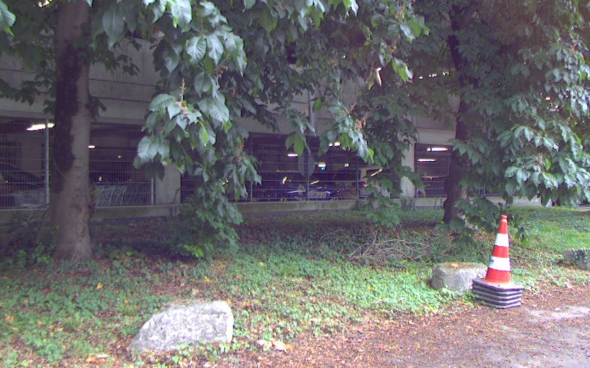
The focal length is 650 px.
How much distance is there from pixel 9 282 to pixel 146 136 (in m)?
3.13

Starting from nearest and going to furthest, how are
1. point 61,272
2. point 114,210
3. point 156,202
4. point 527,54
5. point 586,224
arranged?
point 61,272, point 527,54, point 114,210, point 156,202, point 586,224

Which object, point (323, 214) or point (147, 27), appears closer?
point (147, 27)

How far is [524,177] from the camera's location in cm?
821

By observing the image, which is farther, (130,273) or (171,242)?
(171,242)

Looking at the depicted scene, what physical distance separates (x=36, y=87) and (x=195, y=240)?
2956mm

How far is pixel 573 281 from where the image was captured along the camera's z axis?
28.5ft

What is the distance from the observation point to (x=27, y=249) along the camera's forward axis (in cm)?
694

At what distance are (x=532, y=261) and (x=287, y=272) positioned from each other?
4.29m

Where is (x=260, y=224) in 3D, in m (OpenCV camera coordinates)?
(-0.69, 0.75, 12.40)

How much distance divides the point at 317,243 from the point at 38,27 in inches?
265

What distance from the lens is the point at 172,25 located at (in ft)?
11.6

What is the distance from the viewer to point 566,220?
1645cm

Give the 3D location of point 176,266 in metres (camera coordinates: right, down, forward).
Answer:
(-1.36, 0.91, 7.29)

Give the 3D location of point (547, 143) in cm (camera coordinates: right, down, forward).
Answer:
(329, -51, 872)

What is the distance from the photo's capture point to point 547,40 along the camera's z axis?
29.3ft

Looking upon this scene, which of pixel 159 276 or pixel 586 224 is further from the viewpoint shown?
pixel 586 224

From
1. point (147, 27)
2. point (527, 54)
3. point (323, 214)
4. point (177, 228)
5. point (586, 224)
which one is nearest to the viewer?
point (147, 27)

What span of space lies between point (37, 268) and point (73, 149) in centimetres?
129

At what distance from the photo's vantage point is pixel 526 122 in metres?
9.54

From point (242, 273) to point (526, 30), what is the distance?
497cm

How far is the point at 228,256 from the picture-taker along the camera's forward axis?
8.45 meters

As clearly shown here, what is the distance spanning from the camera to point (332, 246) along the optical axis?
9847mm
